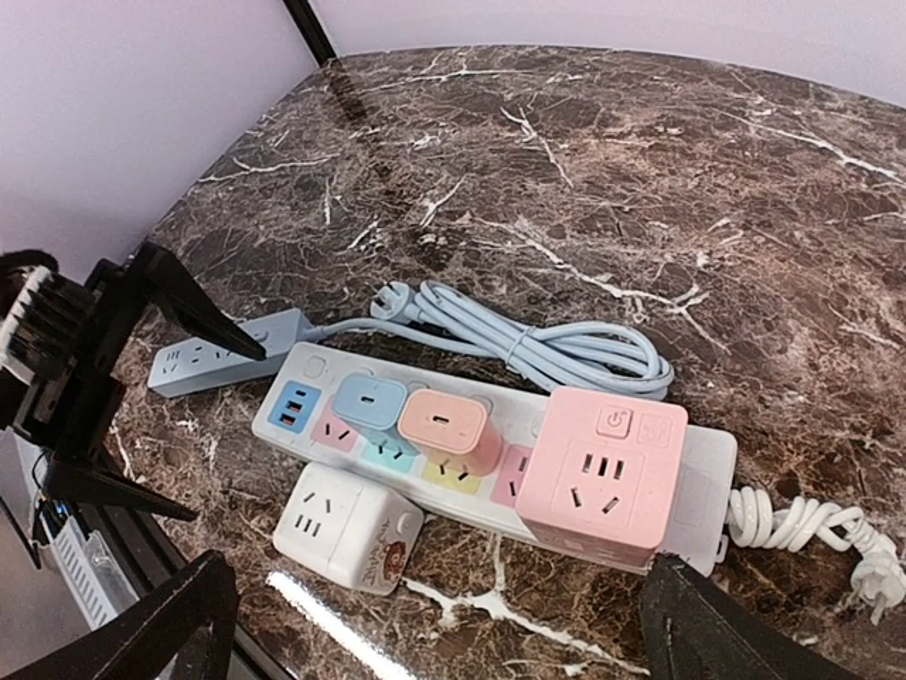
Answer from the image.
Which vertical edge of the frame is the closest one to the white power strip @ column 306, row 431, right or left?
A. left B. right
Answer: A
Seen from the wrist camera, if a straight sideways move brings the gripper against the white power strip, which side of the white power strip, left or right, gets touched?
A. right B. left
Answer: A
